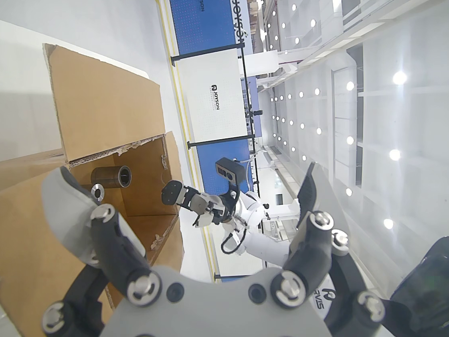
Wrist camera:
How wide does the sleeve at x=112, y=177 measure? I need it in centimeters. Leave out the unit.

5.2

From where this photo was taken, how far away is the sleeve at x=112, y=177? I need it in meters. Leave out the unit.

0.431

